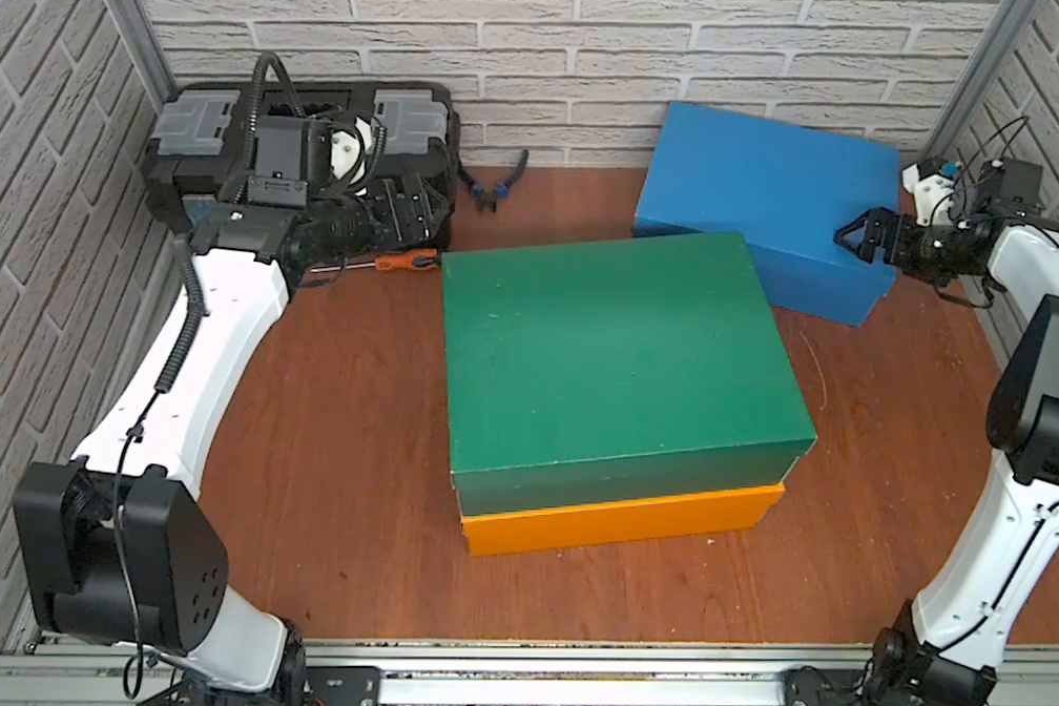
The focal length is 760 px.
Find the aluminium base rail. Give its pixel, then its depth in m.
(543, 703), 0.772 m
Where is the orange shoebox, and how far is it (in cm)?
(489, 532), 78.3 cm
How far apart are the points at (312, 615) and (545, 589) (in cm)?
25.1
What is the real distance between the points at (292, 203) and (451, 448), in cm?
25.7
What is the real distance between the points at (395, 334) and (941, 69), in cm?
88.7
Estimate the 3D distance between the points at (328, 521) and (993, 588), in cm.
66.3
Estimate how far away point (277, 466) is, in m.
0.917
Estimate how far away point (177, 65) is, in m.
1.115
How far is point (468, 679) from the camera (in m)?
0.784
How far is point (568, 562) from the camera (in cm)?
85.3
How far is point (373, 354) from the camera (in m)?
1.017
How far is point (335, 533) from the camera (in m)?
0.873
